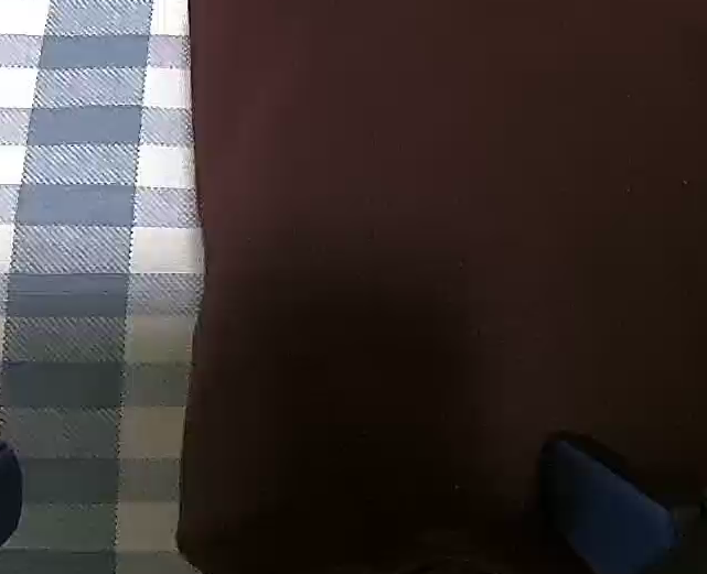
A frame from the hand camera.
Input: How much distance separates the camera from the spot at 17,442, in inches? A rough figure will do. Tell me briefly.
Output: Roughly 8 inches.
Input: How far is the spot at 270,158 from where the picture was taken, in inches? A rough figure will do. Tell me briefly.
Output: Looks like 6 inches.
Input: Quick one: depth of the spot at 257,310, in inches? A rough figure will do. Tell me briefly.
Output: About 6 inches from the camera.
Input: The spot at 323,393 is how far from the camera, in inches? A rough figure will do. Tell me briefly.
Output: Maybe 6 inches.
